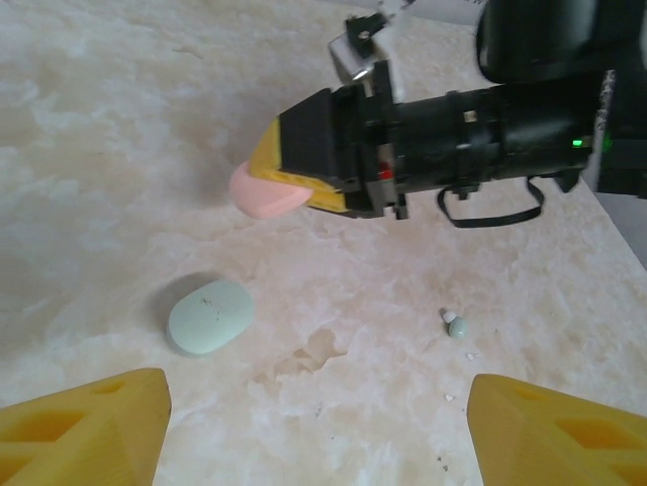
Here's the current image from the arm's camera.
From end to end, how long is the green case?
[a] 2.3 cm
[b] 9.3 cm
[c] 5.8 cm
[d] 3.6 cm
[c]
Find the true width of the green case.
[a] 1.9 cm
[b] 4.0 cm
[b]
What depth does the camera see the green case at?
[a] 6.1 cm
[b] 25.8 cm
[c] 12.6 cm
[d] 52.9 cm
[b]
